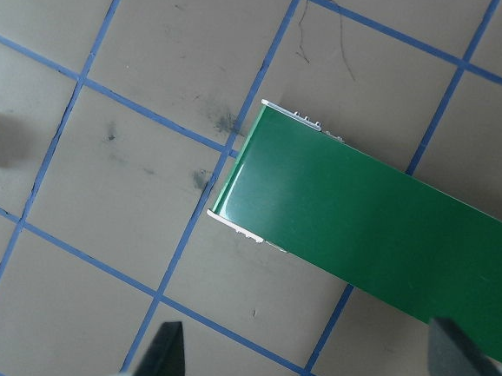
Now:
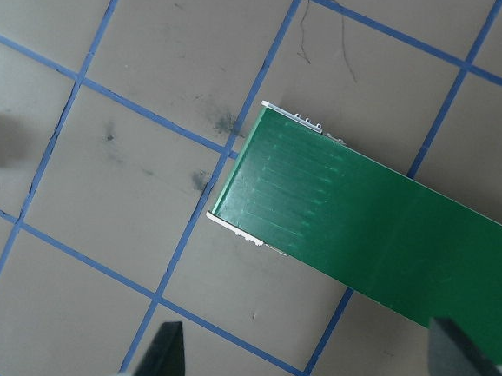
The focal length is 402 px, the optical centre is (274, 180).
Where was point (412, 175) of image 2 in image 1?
[411, 172]
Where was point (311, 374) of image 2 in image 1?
[311, 371]
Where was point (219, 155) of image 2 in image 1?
[219, 153]
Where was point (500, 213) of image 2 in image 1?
[498, 209]
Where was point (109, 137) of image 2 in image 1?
[111, 137]
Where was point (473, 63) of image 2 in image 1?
[470, 62]
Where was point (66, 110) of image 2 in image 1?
[68, 111]
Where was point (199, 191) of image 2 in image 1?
[200, 190]
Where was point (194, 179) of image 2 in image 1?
[194, 178]
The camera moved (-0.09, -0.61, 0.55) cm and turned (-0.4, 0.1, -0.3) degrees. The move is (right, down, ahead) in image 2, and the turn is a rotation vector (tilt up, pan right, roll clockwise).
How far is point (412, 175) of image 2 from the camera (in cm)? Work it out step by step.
Match in image 1: (411, 172)
Lens distortion: small
Without the rotation = (411, 172) rotated by (0.4, -0.1, 0.3) degrees = (410, 170)
Disparity in y = 170 − 175 = -5 px, too small to triangulate
Estimated depth ≈ 54.1 cm
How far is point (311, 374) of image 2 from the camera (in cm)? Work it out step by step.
Match in image 1: (311, 371)
Lens distortion: small
Without the rotation = (311, 371) rotated by (0.4, -0.1, 0.3) degrees = (309, 368)
Disparity in y = 368 − 374 = -6 px, too small to triangulate
Estimated depth ≈ 56.7 cm
